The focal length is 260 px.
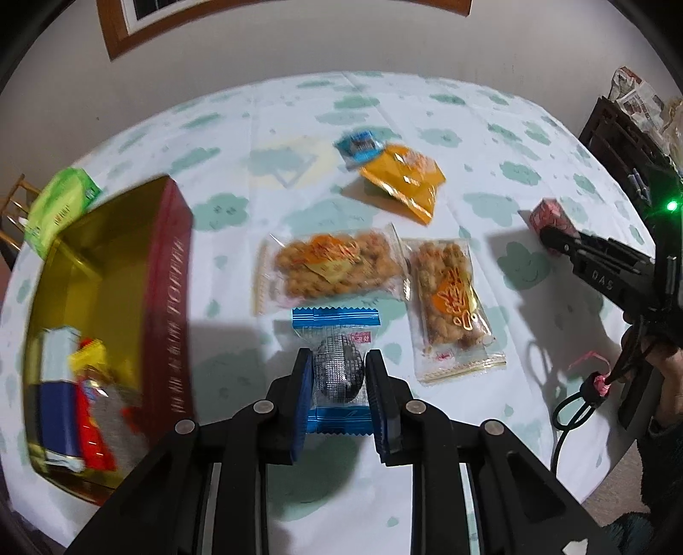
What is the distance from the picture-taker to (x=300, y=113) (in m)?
0.291

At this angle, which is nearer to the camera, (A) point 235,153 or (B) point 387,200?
(B) point 387,200

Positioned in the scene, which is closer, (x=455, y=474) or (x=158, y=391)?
(x=455, y=474)

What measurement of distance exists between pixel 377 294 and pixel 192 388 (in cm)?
13.7

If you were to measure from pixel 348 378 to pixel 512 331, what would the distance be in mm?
130

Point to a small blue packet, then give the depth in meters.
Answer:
[359, 147], 0.221 meters

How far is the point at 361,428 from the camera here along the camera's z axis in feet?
0.337

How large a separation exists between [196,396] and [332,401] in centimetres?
9.4

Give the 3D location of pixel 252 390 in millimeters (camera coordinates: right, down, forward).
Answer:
(-53, 60, 143)

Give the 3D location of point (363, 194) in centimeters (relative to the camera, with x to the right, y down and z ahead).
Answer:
(2.0, -8.3, 21.5)

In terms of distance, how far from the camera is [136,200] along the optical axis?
0.171m

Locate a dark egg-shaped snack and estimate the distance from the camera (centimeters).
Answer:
(337,363), 11.4 centimeters

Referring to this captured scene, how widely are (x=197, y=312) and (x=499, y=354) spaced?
21.1 cm

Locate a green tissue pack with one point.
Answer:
(60, 205)

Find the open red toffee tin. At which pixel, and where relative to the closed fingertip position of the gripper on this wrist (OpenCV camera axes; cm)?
(164, 299), offset (-10.5, -2.9, 0.3)

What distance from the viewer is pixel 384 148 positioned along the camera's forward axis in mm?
204

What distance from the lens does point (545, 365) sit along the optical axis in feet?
0.482

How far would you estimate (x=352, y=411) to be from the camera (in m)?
0.107

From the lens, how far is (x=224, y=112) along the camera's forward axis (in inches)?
12.23

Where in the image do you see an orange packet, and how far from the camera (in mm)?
(404, 179), 192 mm

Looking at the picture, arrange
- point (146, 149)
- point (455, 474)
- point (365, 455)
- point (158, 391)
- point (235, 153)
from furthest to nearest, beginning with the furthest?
point (146, 149), point (235, 153), point (365, 455), point (158, 391), point (455, 474)

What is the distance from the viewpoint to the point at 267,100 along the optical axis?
0.322 m
